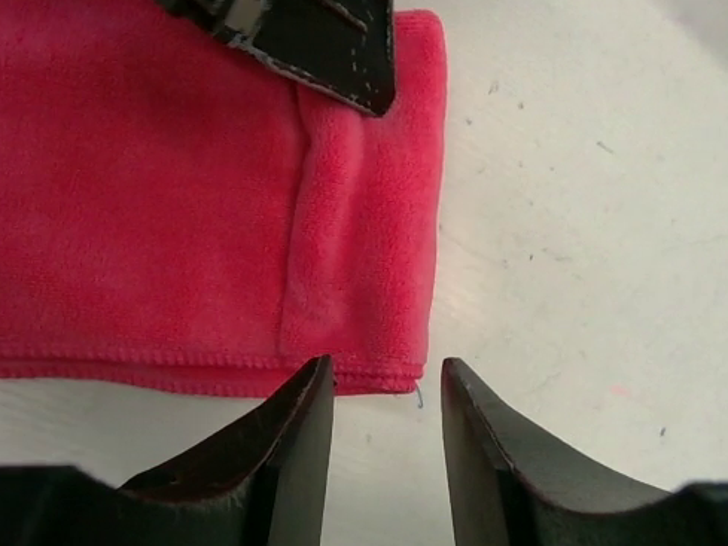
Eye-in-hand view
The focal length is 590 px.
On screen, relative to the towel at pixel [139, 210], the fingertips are lower.
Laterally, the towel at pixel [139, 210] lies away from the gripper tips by 8.6 cm left.
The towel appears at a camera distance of 20.2 cm.
